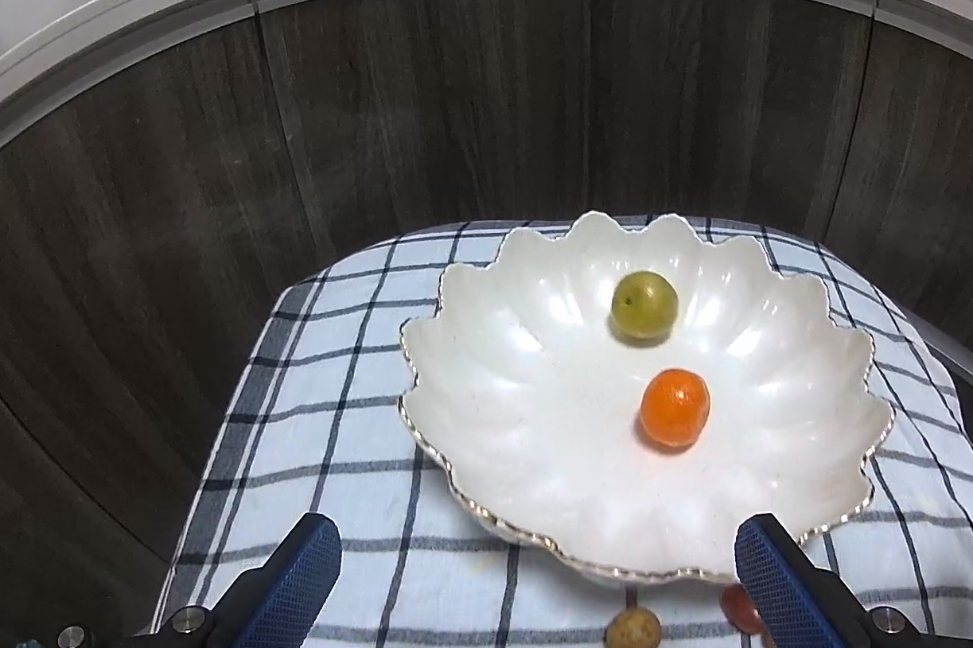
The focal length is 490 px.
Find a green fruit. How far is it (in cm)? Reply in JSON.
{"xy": [643, 310], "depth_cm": 32.3}
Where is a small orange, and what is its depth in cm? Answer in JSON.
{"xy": [673, 403], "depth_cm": 26.2}
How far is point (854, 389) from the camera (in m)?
0.250
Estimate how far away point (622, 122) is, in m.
0.625
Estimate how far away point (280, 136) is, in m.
0.386
